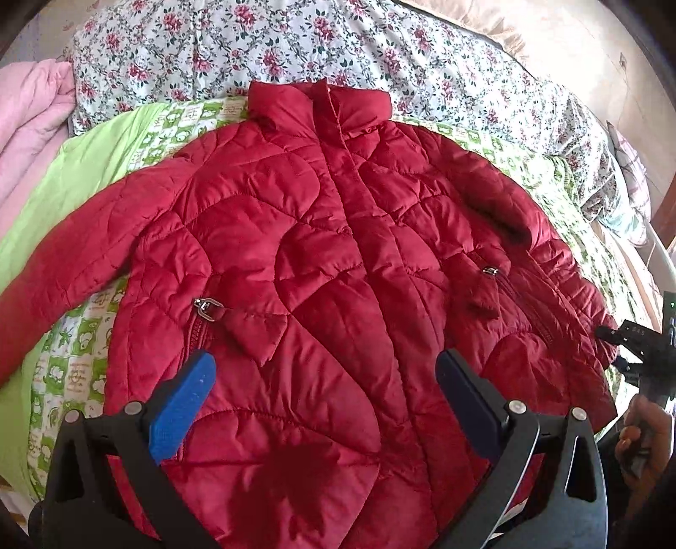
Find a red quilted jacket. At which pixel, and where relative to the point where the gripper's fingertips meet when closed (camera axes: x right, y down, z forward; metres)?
(338, 254), offset (0.013, -0.056, 0.121)

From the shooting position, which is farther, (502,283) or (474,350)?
(502,283)

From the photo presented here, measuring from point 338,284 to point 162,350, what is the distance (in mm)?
164

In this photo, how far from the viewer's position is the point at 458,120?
1.571 feet

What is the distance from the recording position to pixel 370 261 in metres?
0.25

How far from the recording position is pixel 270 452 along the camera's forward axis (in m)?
0.15

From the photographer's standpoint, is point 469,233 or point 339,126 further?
point 339,126

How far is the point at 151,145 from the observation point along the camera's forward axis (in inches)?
14.35

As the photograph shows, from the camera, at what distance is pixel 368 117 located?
372 millimetres

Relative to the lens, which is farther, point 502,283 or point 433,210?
point 433,210

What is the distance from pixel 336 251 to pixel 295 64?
404 millimetres

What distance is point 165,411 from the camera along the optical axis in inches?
2.56

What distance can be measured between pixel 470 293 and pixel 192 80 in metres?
0.60

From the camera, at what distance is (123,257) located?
0.22 metres

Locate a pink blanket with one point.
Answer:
[30, 127]

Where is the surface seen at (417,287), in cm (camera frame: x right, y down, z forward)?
(8.9, 1.1, 24.0)

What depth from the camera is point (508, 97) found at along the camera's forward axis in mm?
430

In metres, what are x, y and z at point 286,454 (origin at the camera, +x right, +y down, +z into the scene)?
(-0.027, 0.125, 0.150)

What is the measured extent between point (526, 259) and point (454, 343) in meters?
0.18
